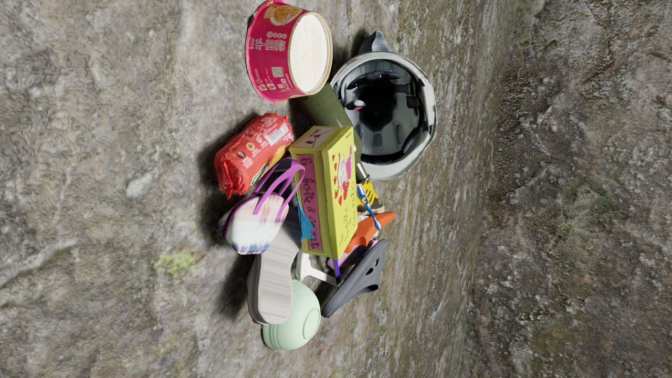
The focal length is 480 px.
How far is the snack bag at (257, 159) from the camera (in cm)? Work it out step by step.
Edges: (218, 185), (288, 117)
Real size across the view ≈ 16.0 cm
Size in pixels = √((288 − 218)² + (185 − 117)²) = 98 px
Depth = focal length × real size / size in pixels = 480 × 16.0 / 98 = 78.4 cm
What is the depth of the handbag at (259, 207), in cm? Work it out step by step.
Edges: (227, 242), (303, 167)
Real size across the view ≈ 17.6 cm
Size in pixels = √((303 − 227)² + (242 − 167)²) = 107 px
Depth = focal length × real size / size in pixels = 480 × 17.6 / 107 = 79.0 cm
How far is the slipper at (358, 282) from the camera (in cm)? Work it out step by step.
Edges: (386, 239), (327, 317)
Real size across the view ≈ 24.2 cm
Size in pixels = √((386 − 327)² + (317 − 239)²) = 98 px
Depth = focal length × real size / size in pixels = 480 × 24.2 / 98 = 118.5 cm
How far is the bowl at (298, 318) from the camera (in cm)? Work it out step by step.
Edges: (311, 289), (270, 348)
Real size across the view ≈ 15.1 cm
Size in pixels = √((311 − 270)² + (348 − 289)²) = 72 px
Depth = focal length × real size / size in pixels = 480 × 15.1 / 72 = 100.7 cm
